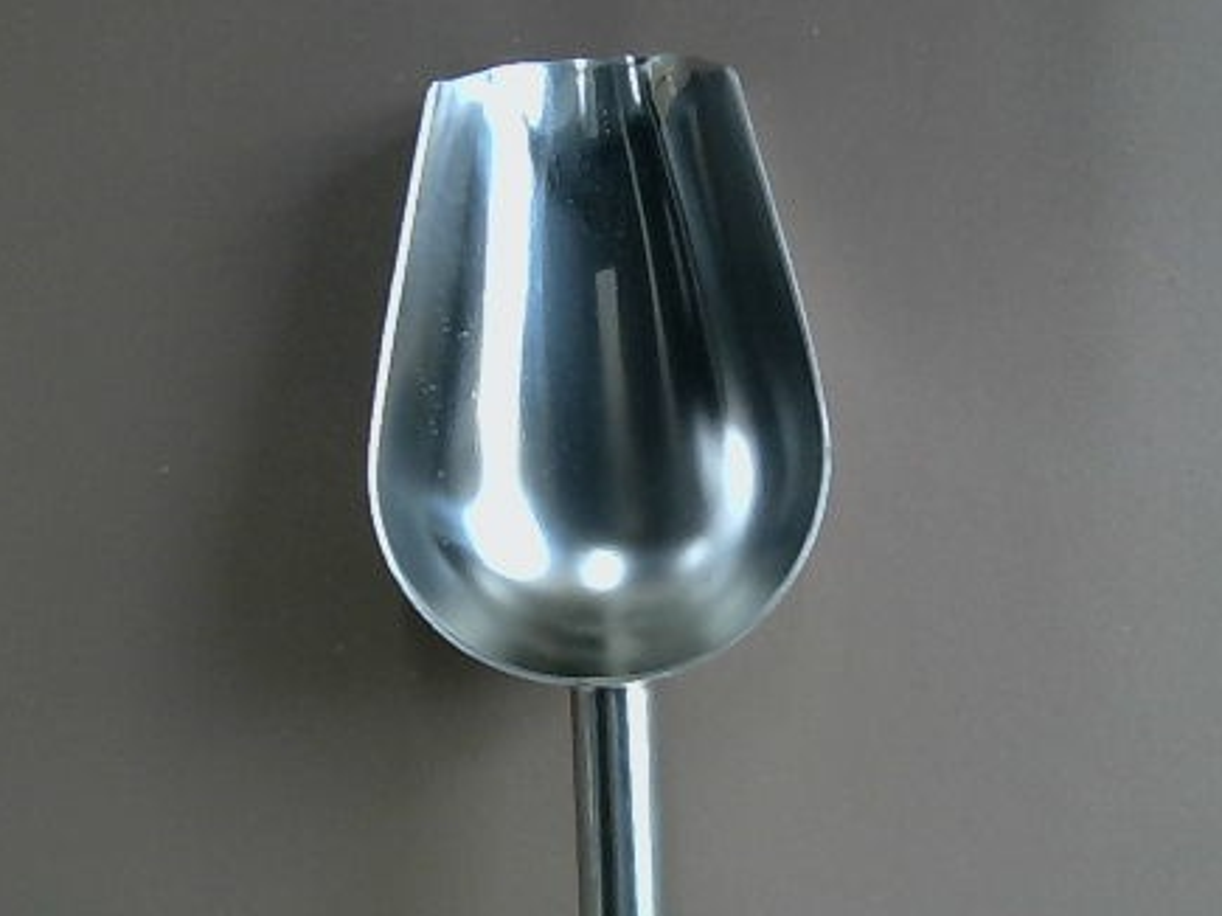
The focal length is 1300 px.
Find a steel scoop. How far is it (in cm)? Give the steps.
Pixel: (599, 445)
Opposite edges: (389, 570), (765, 617)
Size in pixels = sqrt((765 - 389)**2 + (617 - 570)**2) = 379 px
True size ~ 8.0 cm
Distance = focal length * true size / size in pixels = 1300 * 8.0 / 379 = 27.4 cm
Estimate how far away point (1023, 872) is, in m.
0.311
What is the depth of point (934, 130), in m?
0.304
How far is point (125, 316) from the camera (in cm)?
31.3
